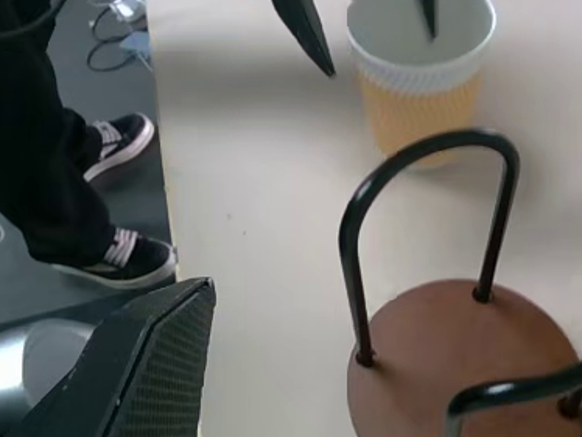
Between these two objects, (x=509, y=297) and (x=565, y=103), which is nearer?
(x=509, y=297)

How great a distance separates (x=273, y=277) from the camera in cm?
32.1

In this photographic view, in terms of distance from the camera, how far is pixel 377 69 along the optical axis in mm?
286

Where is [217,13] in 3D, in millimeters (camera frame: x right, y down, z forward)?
(-53, -149, 450)

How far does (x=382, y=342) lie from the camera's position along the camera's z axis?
0.283 m

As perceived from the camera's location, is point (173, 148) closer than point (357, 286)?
No

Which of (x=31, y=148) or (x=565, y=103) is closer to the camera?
(x=565, y=103)

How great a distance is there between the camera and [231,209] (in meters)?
0.350

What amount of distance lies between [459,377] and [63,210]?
952mm

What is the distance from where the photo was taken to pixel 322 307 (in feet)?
1.003

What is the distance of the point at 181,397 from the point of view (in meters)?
0.086

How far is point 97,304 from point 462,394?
3.403ft

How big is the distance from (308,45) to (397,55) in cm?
5.3

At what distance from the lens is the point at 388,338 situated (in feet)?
0.930

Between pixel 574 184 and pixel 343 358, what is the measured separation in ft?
0.520

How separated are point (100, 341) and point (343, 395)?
0.709 ft

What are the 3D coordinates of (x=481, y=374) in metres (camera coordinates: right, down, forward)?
(0.085, 0.070, 0.267)

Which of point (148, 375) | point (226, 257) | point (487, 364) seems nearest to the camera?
point (148, 375)

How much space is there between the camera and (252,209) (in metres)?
0.348

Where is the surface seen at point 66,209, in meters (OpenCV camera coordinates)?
(-0.389, -0.016, 1.098)

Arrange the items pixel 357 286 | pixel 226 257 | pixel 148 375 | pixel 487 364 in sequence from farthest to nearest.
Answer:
pixel 226 257
pixel 487 364
pixel 357 286
pixel 148 375

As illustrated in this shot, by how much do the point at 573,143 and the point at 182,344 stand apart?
0.311m

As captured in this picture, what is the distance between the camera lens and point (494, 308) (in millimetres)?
284
